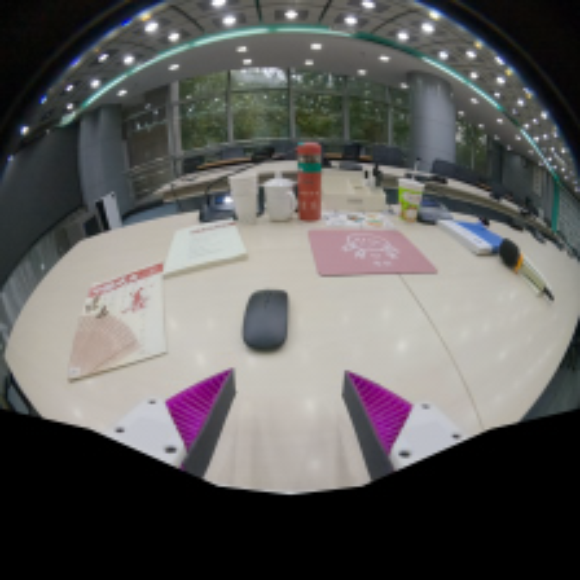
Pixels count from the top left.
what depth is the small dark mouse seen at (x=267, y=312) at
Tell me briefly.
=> The small dark mouse seen at (x=267, y=312) appears at a camera distance of 294mm.
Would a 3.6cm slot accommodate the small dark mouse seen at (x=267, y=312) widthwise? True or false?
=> false
